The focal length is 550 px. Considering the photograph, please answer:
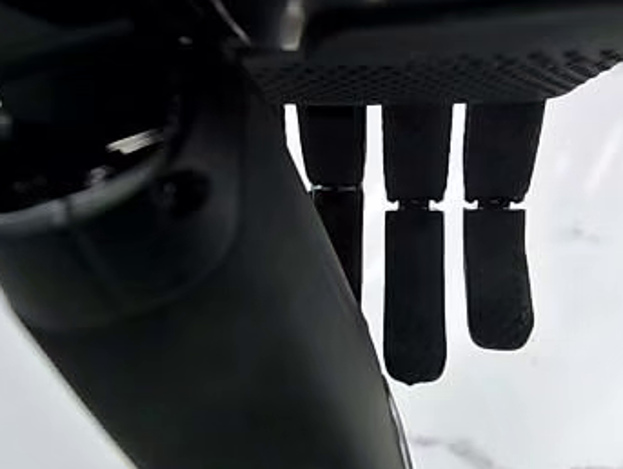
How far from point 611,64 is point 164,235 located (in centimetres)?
6.2

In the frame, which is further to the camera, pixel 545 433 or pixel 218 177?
pixel 545 433

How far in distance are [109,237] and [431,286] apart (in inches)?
4.10

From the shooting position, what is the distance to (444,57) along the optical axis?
65mm

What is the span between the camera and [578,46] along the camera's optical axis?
0.207 feet

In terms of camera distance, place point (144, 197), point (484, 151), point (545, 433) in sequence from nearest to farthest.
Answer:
point (144, 197) → point (484, 151) → point (545, 433)

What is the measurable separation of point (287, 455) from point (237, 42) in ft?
0.155

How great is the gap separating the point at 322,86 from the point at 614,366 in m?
0.536

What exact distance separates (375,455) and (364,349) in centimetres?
1.5

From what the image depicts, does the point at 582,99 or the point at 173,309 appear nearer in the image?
the point at 173,309

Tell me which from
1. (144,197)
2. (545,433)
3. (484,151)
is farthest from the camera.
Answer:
(545,433)

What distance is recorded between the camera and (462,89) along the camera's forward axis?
0.078 meters

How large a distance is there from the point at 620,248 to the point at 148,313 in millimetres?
576

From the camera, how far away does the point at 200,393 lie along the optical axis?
0.060 metres

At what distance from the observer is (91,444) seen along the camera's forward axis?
22.23 inches

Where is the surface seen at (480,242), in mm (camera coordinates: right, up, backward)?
(46, -2, -145)

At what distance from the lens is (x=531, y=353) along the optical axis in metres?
0.526

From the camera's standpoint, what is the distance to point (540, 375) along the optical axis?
1.699 ft

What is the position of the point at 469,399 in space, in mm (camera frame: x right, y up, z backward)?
(158, -166, -531)

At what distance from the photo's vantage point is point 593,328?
0.515m

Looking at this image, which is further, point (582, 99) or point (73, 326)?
point (582, 99)

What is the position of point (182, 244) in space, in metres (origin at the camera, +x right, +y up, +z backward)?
(-0.012, -0.001, -0.053)

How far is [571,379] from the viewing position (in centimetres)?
50.9
